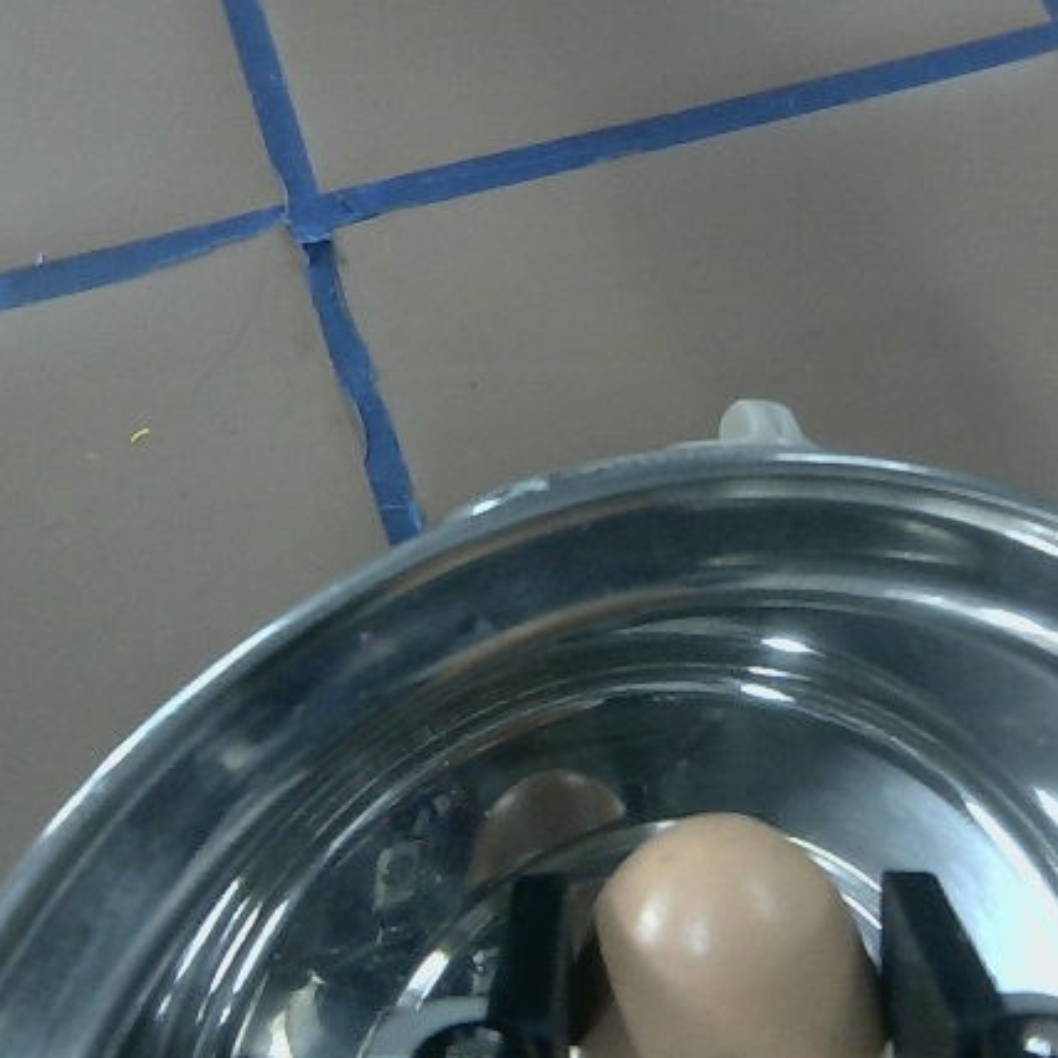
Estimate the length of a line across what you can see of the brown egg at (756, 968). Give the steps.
Actual size ≈ 3.3 cm
Edges: (605, 968), (870, 968)
Size in the image = 870 − 605 = 265 px
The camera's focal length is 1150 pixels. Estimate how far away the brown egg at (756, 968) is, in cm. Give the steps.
Distance from the camera = focal length × actual size / size in the image = 1150 × 3.3 / 265 = 14.3 cm
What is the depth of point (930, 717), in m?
0.21
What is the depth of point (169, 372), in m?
0.28
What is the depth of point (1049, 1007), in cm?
11.8
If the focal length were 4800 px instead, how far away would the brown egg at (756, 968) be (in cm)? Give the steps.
Distance from the camera = focal length × actual size / size in the image = 4800 × 3.3 / 265 = 59.8 cm
